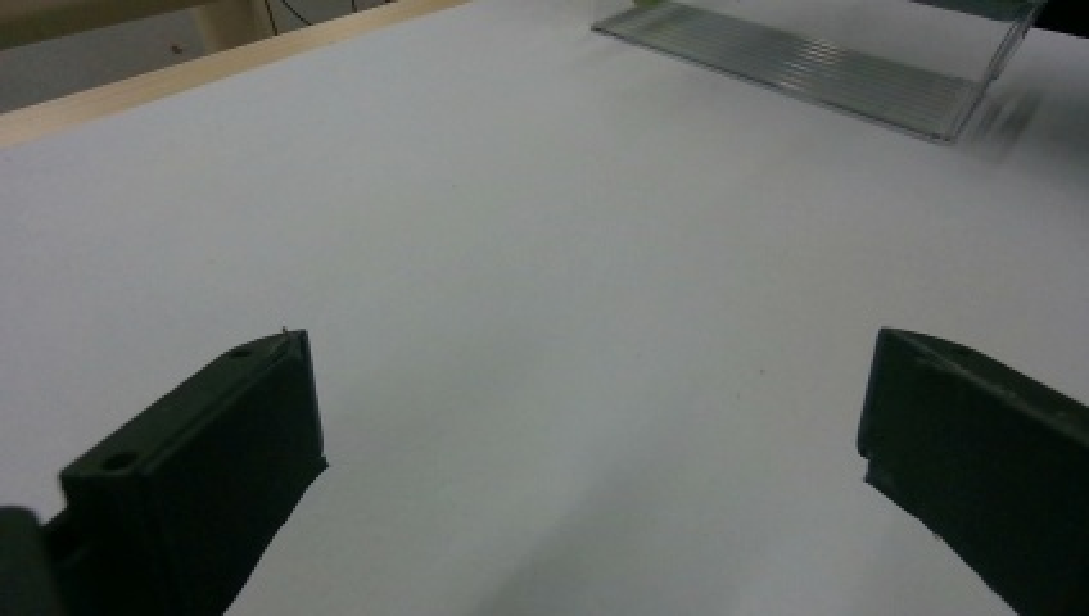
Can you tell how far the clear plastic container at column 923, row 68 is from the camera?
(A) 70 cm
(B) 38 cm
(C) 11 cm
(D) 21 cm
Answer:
B
